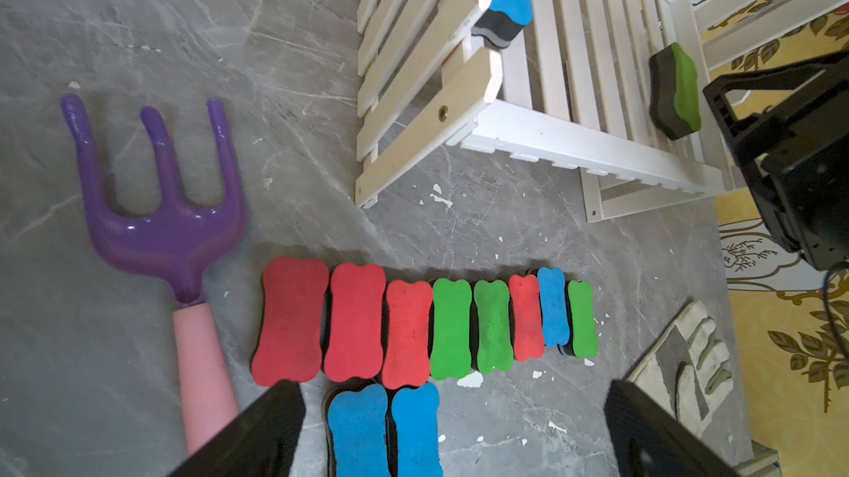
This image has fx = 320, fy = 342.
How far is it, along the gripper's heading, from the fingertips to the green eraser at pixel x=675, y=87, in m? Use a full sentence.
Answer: The forward distance from the fingertips along the tool axis to the green eraser at pixel x=675, y=87 is 0.203 meters.
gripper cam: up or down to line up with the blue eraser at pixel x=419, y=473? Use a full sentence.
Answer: In the camera picture, the vertical way to aim at the blue eraser at pixel x=419, y=473 is down.
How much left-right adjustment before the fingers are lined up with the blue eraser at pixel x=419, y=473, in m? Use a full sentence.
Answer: In the left-right direction, the blue eraser at pixel x=419, y=473 is displaced from the claw by 0.020 meters to the left.
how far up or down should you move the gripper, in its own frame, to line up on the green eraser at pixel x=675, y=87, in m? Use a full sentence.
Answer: Viewed through the wrist-mounted camera, the green eraser at pixel x=675, y=87 is displaced vertically from the gripper's boresight by 0.057 meters up.
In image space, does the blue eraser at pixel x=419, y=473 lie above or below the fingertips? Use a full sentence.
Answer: The blue eraser at pixel x=419, y=473 appears below the fingertips in the shot.
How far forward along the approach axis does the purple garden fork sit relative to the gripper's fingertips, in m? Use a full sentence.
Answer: Ignoring sideways offset, the purple garden fork is ahead of the fingertips along the gripper's pointing direction by 0.097 meters.
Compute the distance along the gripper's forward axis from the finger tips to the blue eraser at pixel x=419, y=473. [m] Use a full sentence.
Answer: Along the gripper's pointing direction, the blue eraser at pixel x=419, y=473 lies ahead of the fingertips by 0.063 meters.
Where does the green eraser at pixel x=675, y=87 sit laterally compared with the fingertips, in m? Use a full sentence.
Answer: The arm's lateral step to align the jaws with the green eraser at pixel x=675, y=87 is 0.175 meters to the right.
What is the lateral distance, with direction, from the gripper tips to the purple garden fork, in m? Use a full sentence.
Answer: To line the gripper up with the purple garden fork, it needs to move 0.161 meters to the left.
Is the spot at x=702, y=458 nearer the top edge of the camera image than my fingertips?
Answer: No.
